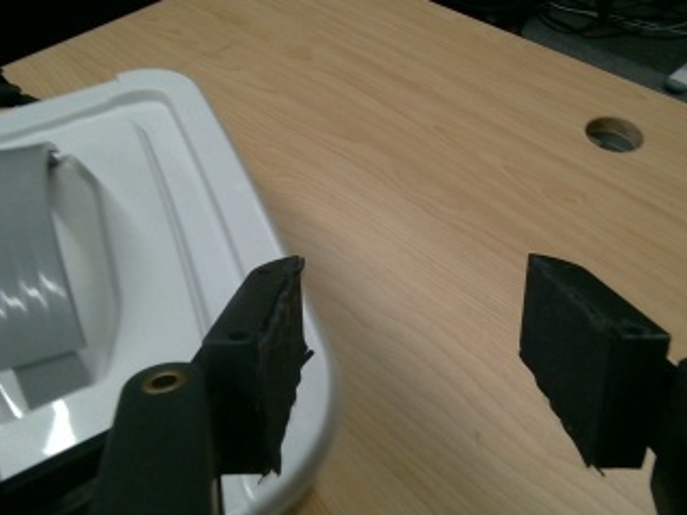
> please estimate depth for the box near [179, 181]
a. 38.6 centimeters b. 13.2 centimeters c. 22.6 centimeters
c.
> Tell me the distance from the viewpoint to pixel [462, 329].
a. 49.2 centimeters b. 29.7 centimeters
b.
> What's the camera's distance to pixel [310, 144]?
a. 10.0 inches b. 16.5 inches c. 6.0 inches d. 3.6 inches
b.
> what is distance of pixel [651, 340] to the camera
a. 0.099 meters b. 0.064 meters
b.
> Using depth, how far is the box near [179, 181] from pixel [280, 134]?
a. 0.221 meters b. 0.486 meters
a.
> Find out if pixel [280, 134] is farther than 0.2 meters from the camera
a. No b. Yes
b.
